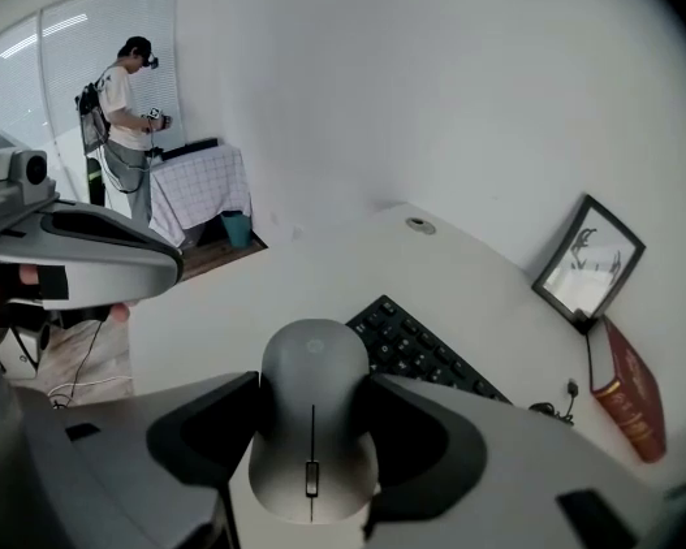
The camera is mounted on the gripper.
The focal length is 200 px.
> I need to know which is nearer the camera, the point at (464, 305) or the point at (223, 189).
Closer: the point at (464, 305)
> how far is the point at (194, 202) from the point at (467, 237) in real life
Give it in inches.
About 59.5 in apart.
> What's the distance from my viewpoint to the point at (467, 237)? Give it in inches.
15.7 in or so.
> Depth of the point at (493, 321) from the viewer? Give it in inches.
Looks like 9.2 in.
